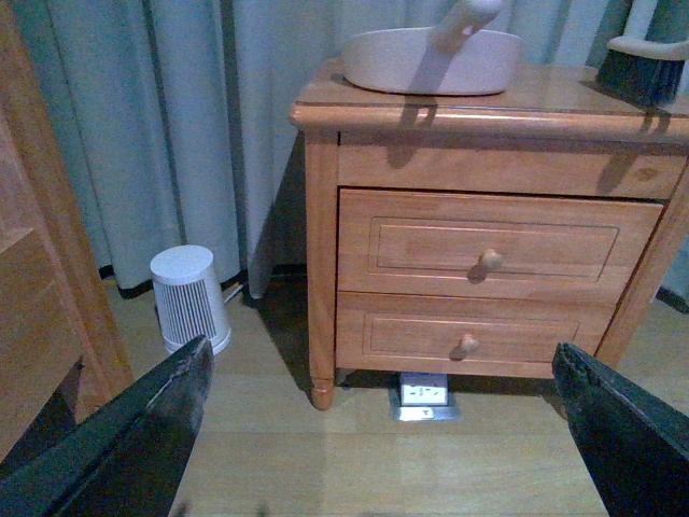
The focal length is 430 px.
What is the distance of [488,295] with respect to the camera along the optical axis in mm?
551

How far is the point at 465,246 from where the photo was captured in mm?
514

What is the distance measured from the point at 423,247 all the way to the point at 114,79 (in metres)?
0.587

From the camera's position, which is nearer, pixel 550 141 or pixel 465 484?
pixel 550 141

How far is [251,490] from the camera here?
1.948 feet

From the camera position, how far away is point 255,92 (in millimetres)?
709

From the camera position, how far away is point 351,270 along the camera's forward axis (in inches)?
21.18

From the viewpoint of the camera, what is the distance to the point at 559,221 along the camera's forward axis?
1.631 feet

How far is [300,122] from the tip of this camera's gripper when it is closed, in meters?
0.376

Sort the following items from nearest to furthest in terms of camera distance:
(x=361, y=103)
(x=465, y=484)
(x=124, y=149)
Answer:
(x=361, y=103) < (x=465, y=484) < (x=124, y=149)

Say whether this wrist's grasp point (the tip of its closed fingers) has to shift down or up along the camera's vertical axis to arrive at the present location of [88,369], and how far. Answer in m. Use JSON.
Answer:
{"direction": "down", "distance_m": 0.095}

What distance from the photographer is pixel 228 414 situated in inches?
27.54

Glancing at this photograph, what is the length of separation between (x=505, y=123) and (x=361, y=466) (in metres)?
0.502

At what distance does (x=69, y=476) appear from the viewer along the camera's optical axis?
0.206 ft

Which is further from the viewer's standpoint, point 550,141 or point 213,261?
point 213,261

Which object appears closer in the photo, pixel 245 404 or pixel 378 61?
pixel 378 61

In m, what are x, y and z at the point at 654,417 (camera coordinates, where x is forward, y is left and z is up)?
(0.076, -0.056, -0.027)

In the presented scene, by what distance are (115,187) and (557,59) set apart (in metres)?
0.808

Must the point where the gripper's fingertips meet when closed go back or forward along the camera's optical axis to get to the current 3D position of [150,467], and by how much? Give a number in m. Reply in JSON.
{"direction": "back", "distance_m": 0.028}

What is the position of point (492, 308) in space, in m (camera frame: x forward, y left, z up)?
(0.562, -0.194, -0.058)

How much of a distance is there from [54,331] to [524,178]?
49.9 cm

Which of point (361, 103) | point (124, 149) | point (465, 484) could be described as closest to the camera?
point (361, 103)

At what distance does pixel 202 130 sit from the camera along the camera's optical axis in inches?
29.25

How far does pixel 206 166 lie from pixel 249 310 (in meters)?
0.313

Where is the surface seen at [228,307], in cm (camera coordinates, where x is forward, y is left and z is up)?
(92.3, 24.7, -9.3)

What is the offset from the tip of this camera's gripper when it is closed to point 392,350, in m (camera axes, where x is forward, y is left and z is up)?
(0.512, -0.060, -0.102)

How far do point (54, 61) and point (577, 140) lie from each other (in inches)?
30.43
